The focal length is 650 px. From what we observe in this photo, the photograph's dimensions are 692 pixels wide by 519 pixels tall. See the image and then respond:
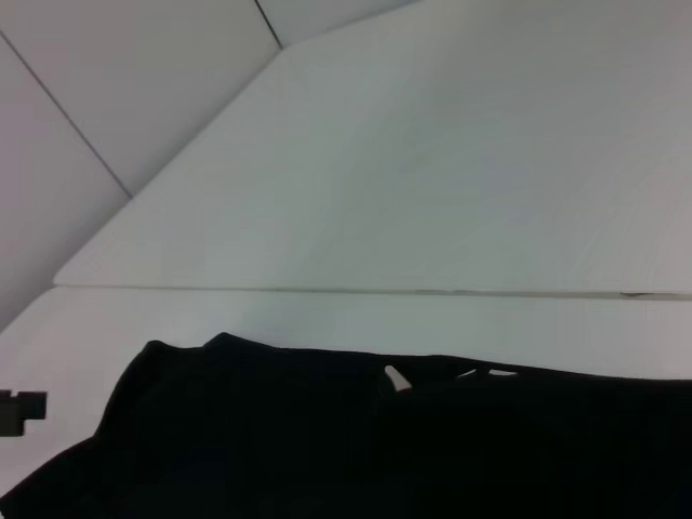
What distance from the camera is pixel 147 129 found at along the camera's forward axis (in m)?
0.97

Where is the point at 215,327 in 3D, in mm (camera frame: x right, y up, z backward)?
(-117, -56, -560)

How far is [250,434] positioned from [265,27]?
2.827ft

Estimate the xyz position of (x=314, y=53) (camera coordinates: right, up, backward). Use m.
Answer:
(-0.061, 0.335, -1.056)

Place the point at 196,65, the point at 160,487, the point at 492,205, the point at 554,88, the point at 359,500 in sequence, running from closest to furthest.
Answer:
1. the point at 359,500
2. the point at 160,487
3. the point at 492,205
4. the point at 554,88
5. the point at 196,65

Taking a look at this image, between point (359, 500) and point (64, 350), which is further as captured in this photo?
point (64, 350)

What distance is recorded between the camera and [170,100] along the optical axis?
99.4cm

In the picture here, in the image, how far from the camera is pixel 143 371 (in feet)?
1.79

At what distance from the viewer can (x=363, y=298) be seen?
49.2cm

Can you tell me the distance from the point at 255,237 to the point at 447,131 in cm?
21.6

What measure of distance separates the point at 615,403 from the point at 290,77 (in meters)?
0.81

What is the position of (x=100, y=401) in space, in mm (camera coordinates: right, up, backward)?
(-212, -117, -555)

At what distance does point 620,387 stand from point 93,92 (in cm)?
80.8

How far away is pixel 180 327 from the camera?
0.59 m

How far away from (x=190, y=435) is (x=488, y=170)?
0.31 m

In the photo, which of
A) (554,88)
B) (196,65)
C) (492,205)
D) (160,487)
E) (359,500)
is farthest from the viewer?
(196,65)

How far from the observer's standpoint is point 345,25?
107.5 cm

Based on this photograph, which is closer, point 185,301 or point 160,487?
point 160,487

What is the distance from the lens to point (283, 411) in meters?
0.43

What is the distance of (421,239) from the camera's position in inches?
20.29

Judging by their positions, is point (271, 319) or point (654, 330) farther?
point (271, 319)

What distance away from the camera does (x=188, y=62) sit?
39.84 inches

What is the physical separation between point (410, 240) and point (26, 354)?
1.450ft
